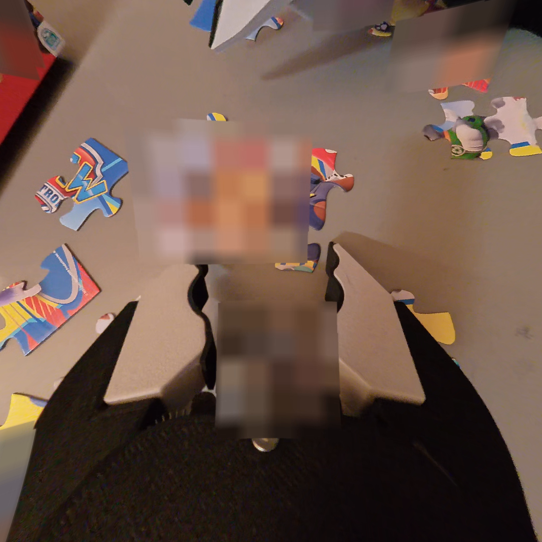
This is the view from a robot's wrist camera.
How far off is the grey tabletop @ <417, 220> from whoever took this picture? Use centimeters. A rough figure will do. roughly 15 centimeters
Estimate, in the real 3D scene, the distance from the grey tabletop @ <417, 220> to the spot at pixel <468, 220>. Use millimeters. roughly 31 millimeters
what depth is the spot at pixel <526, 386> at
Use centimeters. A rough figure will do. roughly 13 centimeters
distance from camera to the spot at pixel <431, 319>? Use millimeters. roughly 140 millimeters
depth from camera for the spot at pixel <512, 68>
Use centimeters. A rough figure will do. roughly 17 centimeters
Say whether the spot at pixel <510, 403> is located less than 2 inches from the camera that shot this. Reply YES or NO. NO
